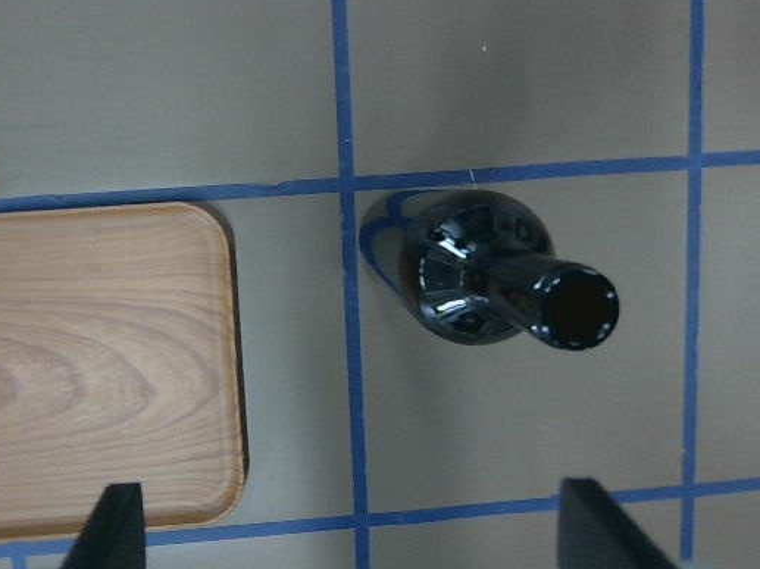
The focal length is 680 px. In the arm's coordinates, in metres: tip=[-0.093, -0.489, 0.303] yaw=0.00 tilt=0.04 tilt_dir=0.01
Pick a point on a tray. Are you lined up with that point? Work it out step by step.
Tray: pixel (19, 362)
Where the gripper would land: (292, 290)
Offset right in the image ≈ -0.185 m
Offset up in the image ≈ -0.045 m
Image right, in the arm's axes = (cos(yaw), sin(yaw)) = (cos(0.00), sin(0.00)) = (1.000, 0.000)
Image up, in the arm's axes = (-sin(yaw), cos(yaw)) = (0.000, 1.000)
Move = offset right × image right + offset up × image up = -0.185 × (1.000, 0.000) + (-0.045) × (0.000, 1.000) = (-0.185, -0.045) m
Goal = tip + move = (-0.093, -0.489) + (-0.185, -0.045) = (-0.278, -0.534) m
Length of the move = √((-0.185)² + (-0.045)²) = 0.190 m
Lined up (within 0.02 m)? 0.190 ≥ 0.02, so no
